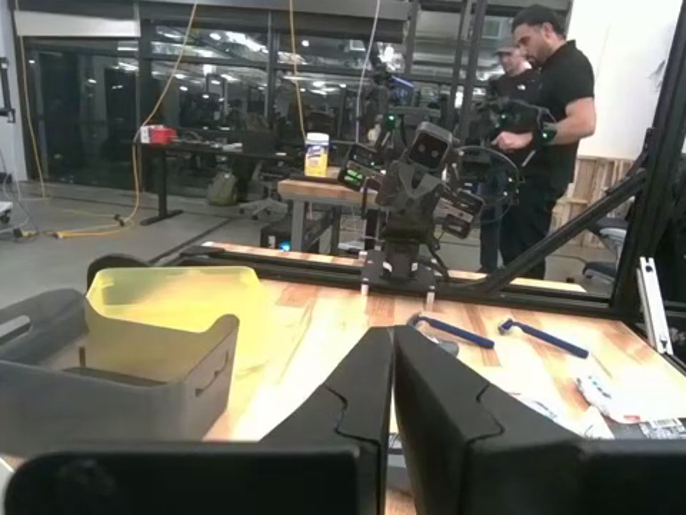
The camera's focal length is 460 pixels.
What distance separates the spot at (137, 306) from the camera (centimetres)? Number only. 54.8
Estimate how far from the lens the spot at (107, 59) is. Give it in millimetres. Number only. 4391
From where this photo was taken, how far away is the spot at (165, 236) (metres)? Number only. 3.901
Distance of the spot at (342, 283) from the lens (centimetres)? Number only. 78.0
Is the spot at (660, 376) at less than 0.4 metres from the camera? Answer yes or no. No.
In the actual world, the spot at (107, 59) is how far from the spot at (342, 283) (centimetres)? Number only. 464.8
